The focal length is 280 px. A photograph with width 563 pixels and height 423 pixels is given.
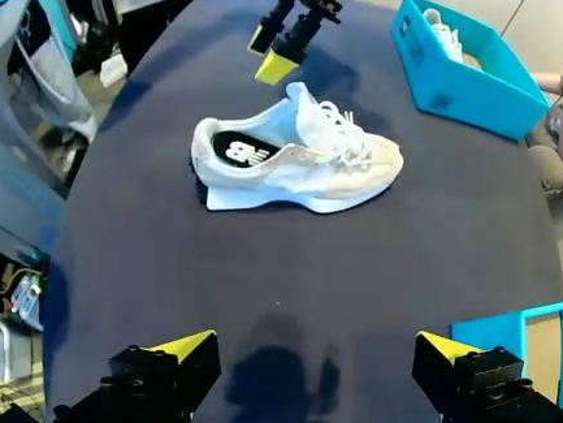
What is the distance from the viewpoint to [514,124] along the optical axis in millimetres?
427

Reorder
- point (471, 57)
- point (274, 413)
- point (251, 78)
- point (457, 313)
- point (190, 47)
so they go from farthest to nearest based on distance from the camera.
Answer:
point (471, 57) > point (190, 47) > point (251, 78) > point (457, 313) > point (274, 413)

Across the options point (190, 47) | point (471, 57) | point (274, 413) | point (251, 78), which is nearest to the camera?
point (274, 413)

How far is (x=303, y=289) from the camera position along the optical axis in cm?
33.4

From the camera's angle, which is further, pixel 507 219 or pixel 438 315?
pixel 507 219

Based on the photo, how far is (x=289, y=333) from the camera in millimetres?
311

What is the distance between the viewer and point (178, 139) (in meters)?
0.435

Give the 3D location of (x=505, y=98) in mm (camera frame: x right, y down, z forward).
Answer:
(431, -244, 377)

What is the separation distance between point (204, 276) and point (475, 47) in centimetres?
94.6

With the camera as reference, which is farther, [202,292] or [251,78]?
[251,78]

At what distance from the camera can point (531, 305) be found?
30.9cm

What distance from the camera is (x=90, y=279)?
33.5cm

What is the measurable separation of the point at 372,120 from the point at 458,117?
207 millimetres

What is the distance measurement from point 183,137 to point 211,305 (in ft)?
0.915

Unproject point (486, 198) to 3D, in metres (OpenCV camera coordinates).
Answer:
(0.369, -0.033, 0.396)

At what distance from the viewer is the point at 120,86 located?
1.605 meters

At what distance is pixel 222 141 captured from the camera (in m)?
0.323

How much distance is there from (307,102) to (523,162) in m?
0.554

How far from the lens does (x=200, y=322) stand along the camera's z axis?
0.316 meters

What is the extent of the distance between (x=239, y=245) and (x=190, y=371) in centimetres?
28.4

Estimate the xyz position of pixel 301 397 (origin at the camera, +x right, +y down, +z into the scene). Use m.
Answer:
(0.017, 0.224, 0.277)

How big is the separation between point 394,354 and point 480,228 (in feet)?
0.850

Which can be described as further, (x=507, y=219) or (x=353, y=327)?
(x=507, y=219)
